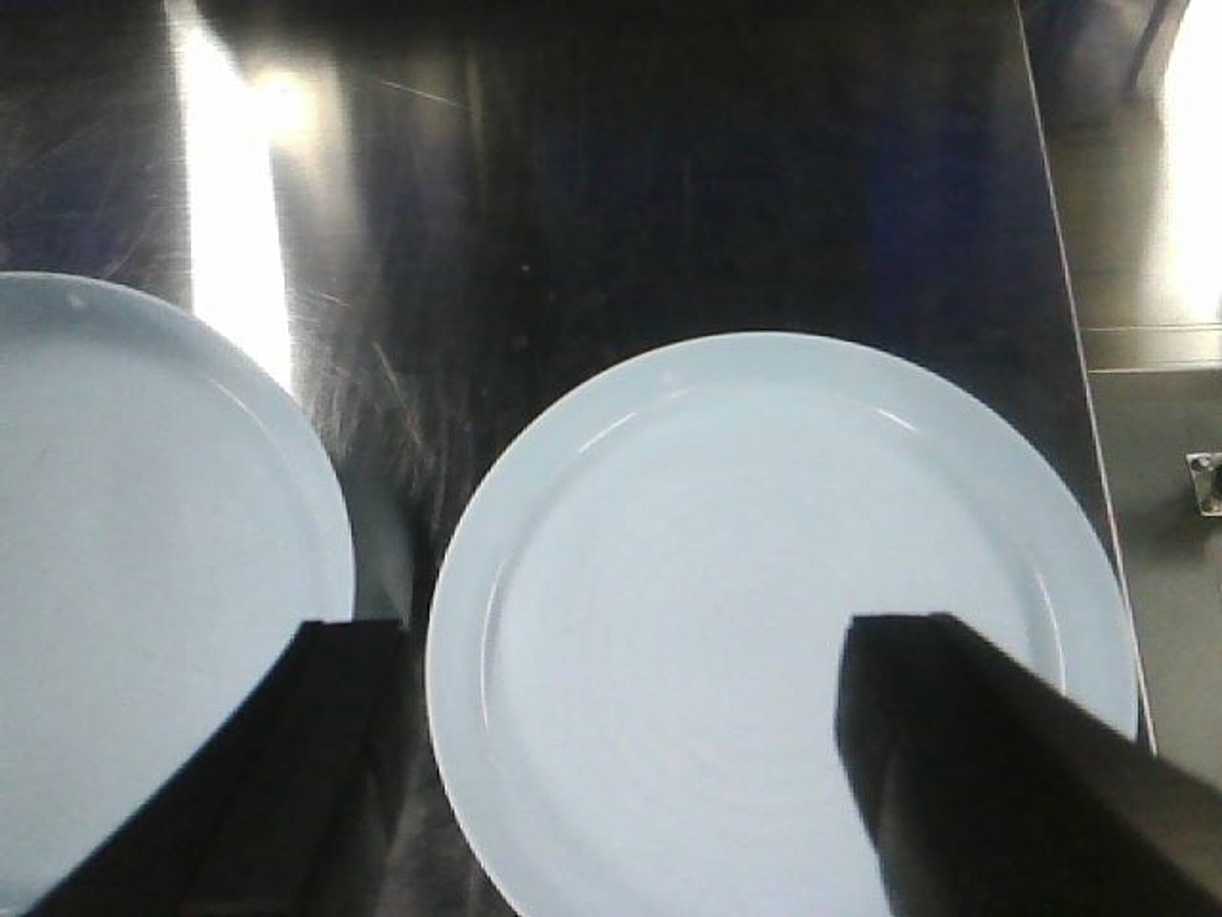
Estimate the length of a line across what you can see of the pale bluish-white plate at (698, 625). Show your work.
True size ~ 18.6 cm
Edges: (430, 625), (1129, 625)
Size in pixels = 1129 - 430 = 699 px
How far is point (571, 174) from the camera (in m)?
0.35
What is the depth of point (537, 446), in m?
0.29
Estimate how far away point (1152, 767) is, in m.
0.07
